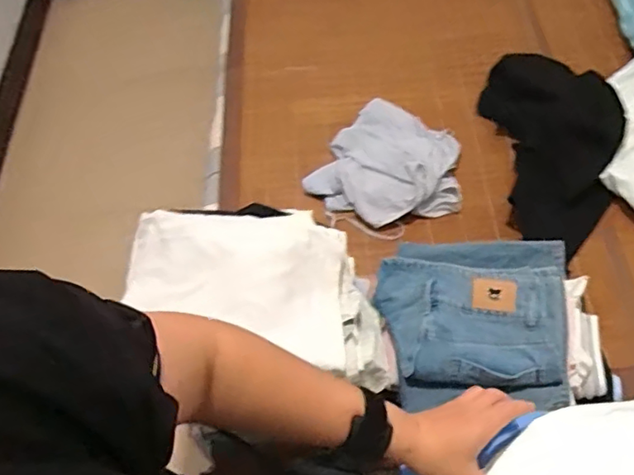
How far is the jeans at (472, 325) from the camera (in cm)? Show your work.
Edge pixels: (373, 304), (566, 304)
Physical size ≈ 27.8 cm
Apparent size = 566 - 373 = 193 px
Focal length ≈ 570 px
Distance = focal length · physical size / apparent size = 570 · 27.8 / 193 = 82.1 cm
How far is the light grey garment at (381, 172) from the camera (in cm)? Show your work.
Edge pixels: (302, 184), (458, 184)
Physical size ≈ 31.5 cm
Apparent size = 458 - 302 = 156 px
Distance = focal length · physical size / apparent size = 570 · 31.5 / 156 = 115.1 cm
